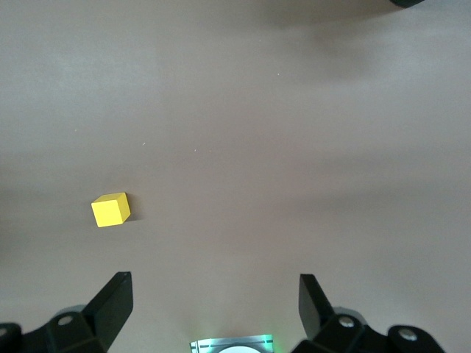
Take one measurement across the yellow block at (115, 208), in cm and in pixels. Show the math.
Real size: about 6.4 cm
Edges: (93, 213), (128, 206)
Apparent size = sqrt((128 - 93)^2 + (213 - 206)^2) = 36 px
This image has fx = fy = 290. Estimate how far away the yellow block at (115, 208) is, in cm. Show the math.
Distance from the camera = focal length * real size / apparent size = 290 * 6.4 / 36 = 51.6 cm
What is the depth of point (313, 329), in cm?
12.3
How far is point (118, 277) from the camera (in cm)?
14.1
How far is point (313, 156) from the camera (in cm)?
56.3
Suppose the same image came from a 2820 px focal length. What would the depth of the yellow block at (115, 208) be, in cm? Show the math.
Distance from the camera = focal length * real size / apparent size = 2820 * 6.4 / 36 = 501.3 cm
